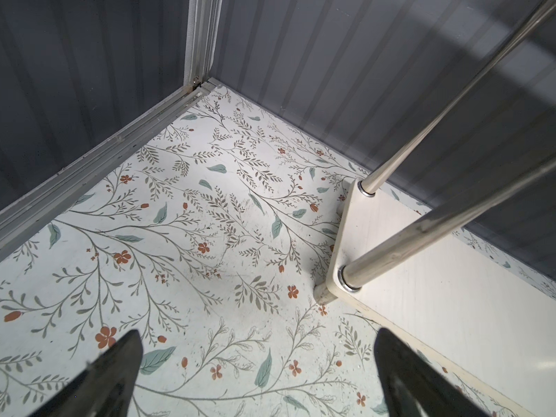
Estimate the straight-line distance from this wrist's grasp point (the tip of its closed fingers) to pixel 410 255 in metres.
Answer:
0.165

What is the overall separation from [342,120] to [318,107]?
0.060 metres

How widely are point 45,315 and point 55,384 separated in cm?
5.6

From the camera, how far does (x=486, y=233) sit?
594mm

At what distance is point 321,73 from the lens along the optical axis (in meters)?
0.479

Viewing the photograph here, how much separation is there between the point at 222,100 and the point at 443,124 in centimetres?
43.2

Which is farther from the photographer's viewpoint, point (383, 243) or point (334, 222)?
point (334, 222)

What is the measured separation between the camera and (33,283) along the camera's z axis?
0.204m

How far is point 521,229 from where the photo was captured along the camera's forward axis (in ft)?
1.843

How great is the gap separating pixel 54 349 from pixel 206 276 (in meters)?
0.145

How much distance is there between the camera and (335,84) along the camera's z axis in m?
0.485

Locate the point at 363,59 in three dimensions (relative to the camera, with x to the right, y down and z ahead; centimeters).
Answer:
(15.5, -25.6, 44.6)

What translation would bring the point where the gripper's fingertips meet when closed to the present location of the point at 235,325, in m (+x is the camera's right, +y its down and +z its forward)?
(-0.040, 0.071, 0.166)

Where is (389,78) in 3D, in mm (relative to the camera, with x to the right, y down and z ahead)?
(203, -225, 453)

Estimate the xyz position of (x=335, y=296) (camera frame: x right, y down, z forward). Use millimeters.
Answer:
(68, 99, 291)

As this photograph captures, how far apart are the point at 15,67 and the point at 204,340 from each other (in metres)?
0.324

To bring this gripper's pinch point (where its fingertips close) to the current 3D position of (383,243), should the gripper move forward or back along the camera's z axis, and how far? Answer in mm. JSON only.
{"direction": "forward", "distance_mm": 135}

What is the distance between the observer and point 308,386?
0.257 metres

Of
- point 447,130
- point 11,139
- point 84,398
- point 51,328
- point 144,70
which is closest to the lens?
point 84,398

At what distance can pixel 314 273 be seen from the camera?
0.338 m

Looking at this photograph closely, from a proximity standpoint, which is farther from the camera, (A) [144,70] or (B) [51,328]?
(A) [144,70]

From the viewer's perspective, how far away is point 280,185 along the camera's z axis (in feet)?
1.337

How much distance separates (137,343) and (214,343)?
176 mm

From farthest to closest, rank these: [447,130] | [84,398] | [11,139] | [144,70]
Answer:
[447,130] > [144,70] > [11,139] > [84,398]

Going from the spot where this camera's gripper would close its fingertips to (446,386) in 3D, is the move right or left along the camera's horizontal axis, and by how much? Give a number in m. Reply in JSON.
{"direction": "right", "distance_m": 0.056}

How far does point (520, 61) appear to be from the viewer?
1.280 ft

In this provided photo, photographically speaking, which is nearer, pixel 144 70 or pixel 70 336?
pixel 70 336
